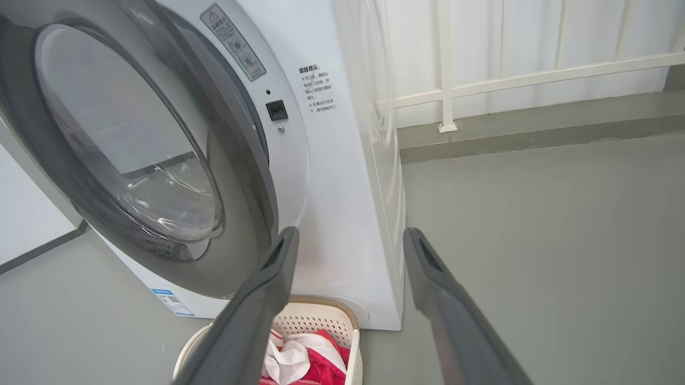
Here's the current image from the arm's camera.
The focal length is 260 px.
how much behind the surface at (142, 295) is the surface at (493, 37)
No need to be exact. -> How much farther the surface at (493, 37) is than the surface at (142, 295) from the camera: 14 cm.
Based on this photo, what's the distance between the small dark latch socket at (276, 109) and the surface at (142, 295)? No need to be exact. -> The distance of the small dark latch socket at (276, 109) from the surface at (142, 295) is about 89 cm.
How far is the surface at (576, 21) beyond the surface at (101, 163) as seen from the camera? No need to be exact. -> The surface at (576, 21) is farther from the camera than the surface at (101, 163) by 45 cm.
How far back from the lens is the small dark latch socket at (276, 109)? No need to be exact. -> The camera sees the small dark latch socket at (276, 109) at a depth of 33 cm.
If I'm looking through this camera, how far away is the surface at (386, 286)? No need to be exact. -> The surface at (386, 286) is at a depth of 45 cm.
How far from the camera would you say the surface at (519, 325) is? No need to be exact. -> The surface at (519, 325) appears at a camera distance of 47 cm.
